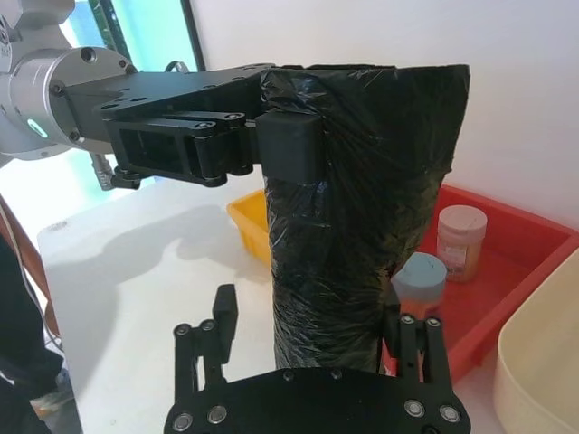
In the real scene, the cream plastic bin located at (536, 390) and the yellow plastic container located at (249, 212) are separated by 0.39 metres, point to point.
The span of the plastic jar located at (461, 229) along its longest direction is 0.09 metres.
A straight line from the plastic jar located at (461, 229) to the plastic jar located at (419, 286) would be 0.10 metres long.
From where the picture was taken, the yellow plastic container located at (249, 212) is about 0.53 metres away.
